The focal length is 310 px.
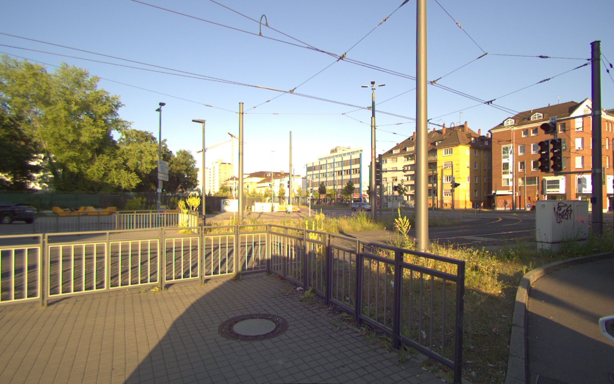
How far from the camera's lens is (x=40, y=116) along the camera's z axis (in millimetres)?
47832

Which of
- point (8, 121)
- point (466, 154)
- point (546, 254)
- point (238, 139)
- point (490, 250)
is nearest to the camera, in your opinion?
point (546, 254)

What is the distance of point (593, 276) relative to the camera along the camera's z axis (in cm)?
637

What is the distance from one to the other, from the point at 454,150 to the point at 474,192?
12033mm

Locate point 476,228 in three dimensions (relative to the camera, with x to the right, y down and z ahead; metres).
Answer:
(8.88, 1.72, 16.69)

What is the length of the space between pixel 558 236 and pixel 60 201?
154 ft

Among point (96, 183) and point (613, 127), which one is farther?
point (613, 127)

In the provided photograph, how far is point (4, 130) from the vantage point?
43370 millimetres

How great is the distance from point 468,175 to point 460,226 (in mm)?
66966

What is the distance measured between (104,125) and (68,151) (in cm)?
794

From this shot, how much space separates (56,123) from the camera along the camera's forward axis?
4487 cm

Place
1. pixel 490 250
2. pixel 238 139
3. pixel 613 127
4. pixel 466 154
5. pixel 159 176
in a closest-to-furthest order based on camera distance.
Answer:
1. pixel 490 250
2. pixel 238 139
3. pixel 159 176
4. pixel 613 127
5. pixel 466 154

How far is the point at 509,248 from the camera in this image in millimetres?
8478

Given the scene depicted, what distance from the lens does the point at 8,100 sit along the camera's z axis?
4573 cm

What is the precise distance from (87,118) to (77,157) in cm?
758

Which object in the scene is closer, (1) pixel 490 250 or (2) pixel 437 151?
(1) pixel 490 250

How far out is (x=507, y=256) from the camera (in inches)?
303

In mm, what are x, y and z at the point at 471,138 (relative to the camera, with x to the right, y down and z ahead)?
(40739, -13509, 79249)

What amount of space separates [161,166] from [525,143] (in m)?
68.5

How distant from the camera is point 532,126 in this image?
63394 mm

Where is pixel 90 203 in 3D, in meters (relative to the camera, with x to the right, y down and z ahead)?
(-26.99, 1.07, 38.87)

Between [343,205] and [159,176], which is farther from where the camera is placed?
[343,205]

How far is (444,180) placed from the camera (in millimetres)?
78160
